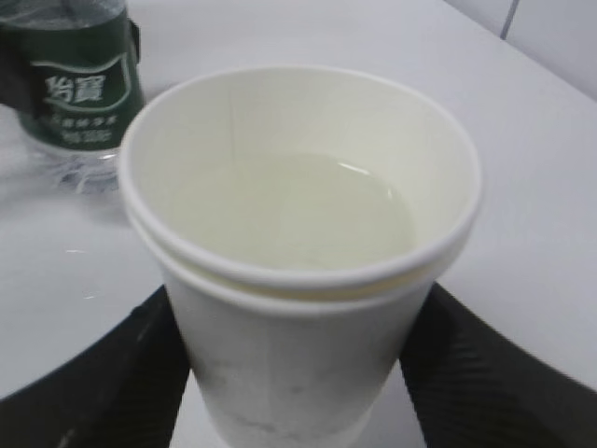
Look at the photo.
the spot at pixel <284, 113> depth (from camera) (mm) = 119
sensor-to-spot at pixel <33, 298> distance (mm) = 217
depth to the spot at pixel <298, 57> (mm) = 412
